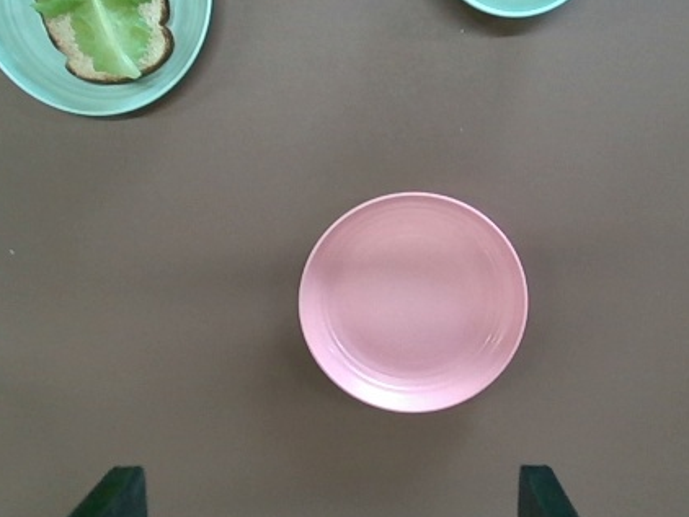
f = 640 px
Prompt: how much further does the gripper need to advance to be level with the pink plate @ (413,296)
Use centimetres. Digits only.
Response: 40.4

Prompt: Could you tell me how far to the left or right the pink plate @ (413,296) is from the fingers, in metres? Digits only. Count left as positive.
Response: -0.045

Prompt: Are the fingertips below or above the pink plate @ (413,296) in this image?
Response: below

